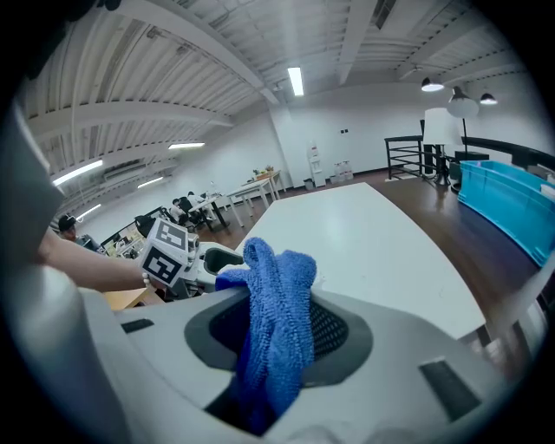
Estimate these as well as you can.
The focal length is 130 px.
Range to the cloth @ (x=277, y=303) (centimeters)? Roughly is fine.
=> 7 centimeters.
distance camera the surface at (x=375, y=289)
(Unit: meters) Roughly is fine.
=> 0.19 meters.
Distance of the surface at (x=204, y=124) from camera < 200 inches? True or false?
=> True.
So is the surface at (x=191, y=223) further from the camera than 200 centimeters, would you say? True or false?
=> True.
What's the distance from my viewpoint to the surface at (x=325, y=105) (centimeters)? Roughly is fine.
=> 282 centimeters.
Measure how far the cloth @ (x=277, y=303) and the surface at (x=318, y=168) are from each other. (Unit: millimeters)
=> 3907 millimeters.
